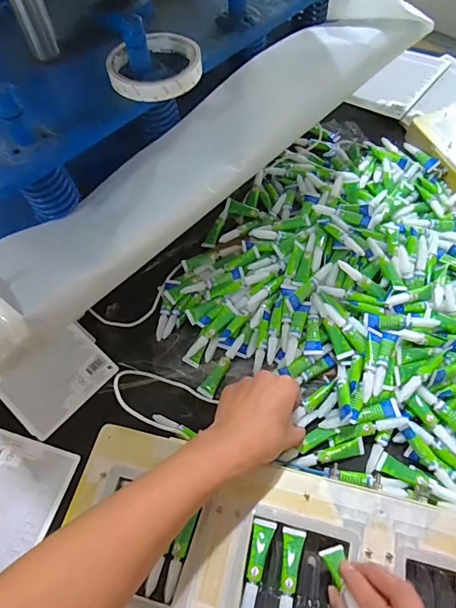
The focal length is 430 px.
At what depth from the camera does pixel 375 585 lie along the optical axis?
309 millimetres

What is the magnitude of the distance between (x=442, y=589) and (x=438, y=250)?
14.41 inches

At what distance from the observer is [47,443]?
47.5 cm

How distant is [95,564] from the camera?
0.866 ft

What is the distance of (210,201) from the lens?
453 mm

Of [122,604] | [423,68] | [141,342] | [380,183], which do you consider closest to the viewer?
[122,604]

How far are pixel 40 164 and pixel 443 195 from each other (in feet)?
1.688

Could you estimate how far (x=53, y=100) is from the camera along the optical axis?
42.0 centimetres

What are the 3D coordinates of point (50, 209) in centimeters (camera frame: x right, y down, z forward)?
(-17.3, -9.3, 41.6)

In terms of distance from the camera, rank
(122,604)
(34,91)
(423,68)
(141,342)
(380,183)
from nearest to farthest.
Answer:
(122,604) → (34,91) → (141,342) → (380,183) → (423,68)

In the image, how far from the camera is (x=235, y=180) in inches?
18.32

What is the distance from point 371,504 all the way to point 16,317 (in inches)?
14.19

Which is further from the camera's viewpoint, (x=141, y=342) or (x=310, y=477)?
(x=141, y=342)

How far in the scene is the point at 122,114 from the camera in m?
0.399

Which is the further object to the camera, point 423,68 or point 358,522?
point 423,68

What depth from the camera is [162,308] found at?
0.538 meters

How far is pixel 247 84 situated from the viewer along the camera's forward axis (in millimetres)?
449

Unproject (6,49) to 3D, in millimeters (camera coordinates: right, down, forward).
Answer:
(-235, -270, 452)

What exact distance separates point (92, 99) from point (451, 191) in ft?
1.580

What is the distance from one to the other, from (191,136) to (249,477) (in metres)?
0.347

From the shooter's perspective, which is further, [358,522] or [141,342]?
[141,342]

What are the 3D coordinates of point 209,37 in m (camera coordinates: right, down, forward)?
(-0.020, -0.290, 0.462)

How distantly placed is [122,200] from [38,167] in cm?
8.1
